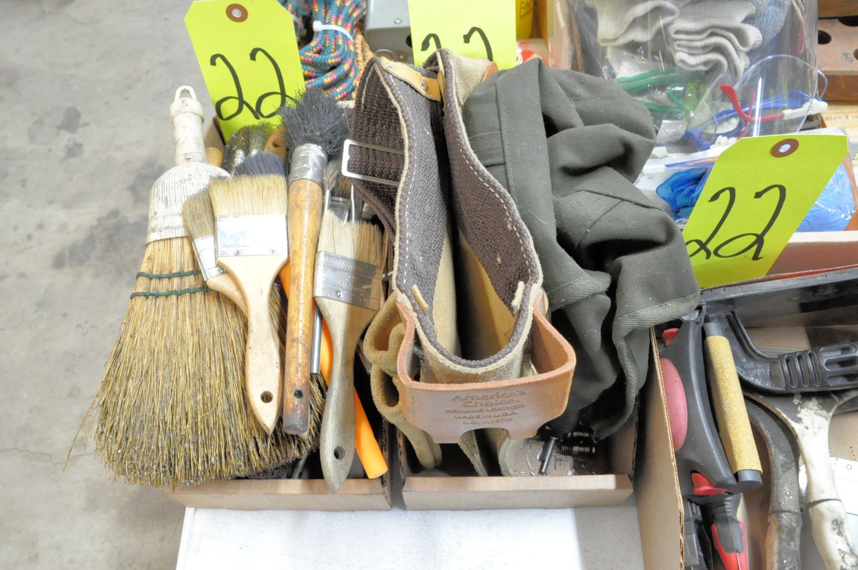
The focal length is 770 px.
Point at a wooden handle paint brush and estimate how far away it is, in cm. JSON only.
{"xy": [305, 213], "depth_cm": 61.7}
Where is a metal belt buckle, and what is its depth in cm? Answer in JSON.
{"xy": [366, 176], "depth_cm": 59.3}
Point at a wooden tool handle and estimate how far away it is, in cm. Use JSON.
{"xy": [300, 301], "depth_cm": 57.9}
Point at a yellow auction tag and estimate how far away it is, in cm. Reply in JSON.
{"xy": [758, 204], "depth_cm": 58.1}
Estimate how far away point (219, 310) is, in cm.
61.2
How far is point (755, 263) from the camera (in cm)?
64.2
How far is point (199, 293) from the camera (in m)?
0.62
